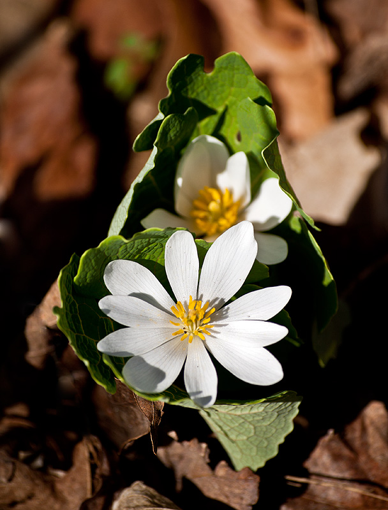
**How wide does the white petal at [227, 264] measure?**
0.9 centimeters.

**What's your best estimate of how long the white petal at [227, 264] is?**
1.9 centimeters.

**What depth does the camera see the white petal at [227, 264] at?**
14.7 centimeters.

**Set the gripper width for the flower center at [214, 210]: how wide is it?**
1.1 centimeters.

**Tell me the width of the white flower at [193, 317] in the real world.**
3.9 centimeters.

